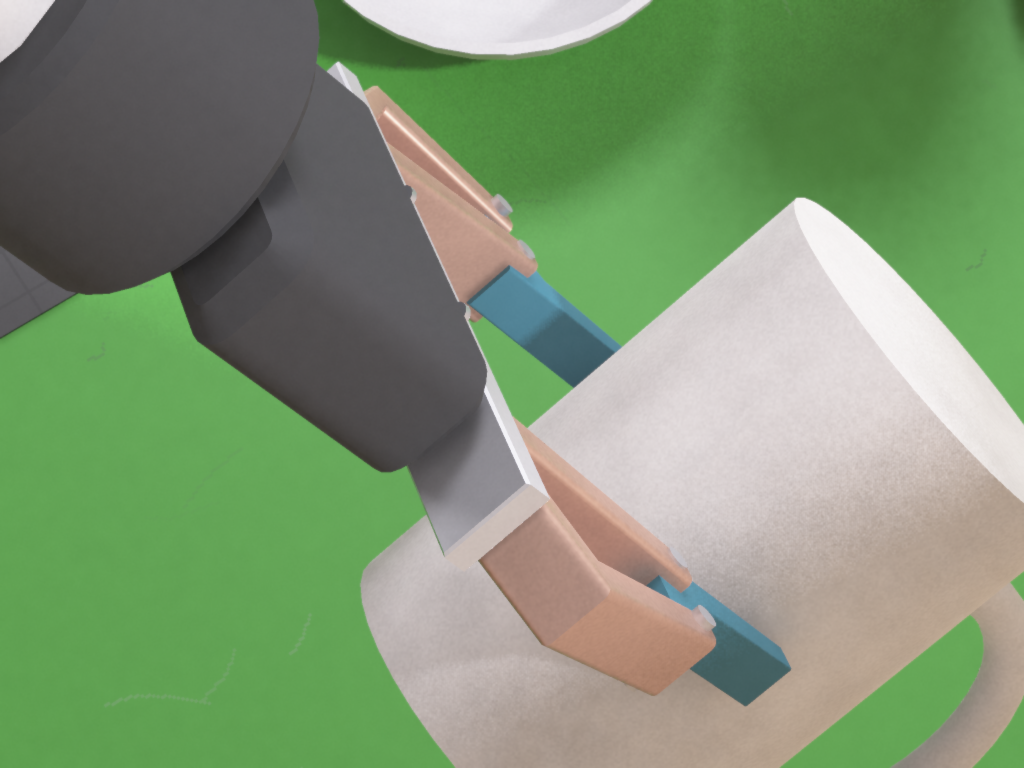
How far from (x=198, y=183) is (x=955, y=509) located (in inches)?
6.25

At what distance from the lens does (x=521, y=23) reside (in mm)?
904

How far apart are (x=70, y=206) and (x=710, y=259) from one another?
0.36 metres

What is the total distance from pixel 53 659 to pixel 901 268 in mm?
229

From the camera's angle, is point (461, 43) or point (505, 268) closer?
point (505, 268)

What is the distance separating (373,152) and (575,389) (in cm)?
7.7

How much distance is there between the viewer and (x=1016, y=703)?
2.284 feet

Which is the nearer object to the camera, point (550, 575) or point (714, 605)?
point (550, 575)

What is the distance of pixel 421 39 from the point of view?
87.4 cm

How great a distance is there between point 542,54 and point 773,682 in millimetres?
283

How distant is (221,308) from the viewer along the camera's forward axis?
0.55 meters

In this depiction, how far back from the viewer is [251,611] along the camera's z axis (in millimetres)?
857

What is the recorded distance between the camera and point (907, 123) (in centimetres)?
90.3

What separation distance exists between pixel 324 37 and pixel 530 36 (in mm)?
54

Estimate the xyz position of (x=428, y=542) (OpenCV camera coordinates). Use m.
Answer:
(-0.015, 0.029, 0.666)

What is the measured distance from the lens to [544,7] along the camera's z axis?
90.8cm

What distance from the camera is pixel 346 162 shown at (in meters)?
0.59

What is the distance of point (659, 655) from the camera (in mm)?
590

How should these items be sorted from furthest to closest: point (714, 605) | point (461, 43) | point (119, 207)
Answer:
1. point (461, 43)
2. point (714, 605)
3. point (119, 207)

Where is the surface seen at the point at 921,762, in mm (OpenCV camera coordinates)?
(80, 74, 702)

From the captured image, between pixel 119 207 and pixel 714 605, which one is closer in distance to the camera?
pixel 119 207

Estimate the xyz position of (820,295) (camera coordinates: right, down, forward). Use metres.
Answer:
(0.054, -0.016, 0.631)

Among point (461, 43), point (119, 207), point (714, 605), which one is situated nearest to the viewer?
point (119, 207)
